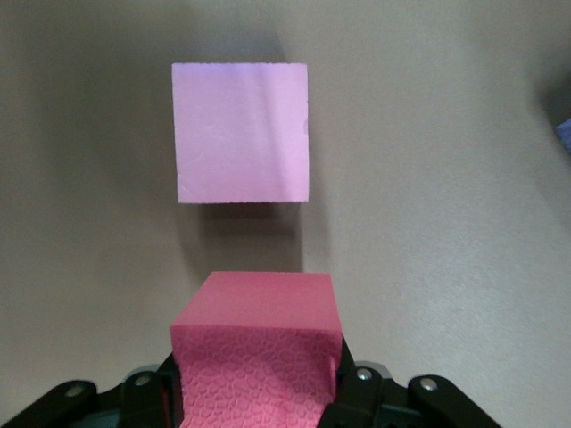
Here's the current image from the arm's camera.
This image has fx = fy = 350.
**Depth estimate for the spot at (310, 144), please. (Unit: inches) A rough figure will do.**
Around 8 in.

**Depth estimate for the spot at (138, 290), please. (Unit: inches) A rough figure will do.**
Around 9 in.

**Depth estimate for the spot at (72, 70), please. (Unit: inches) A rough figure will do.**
Around 9 in.

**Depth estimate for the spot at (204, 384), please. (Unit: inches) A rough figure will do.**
Around 5 in.

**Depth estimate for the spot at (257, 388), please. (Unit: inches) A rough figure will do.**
Around 5 in.

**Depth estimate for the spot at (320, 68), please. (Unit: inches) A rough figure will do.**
Around 8 in.

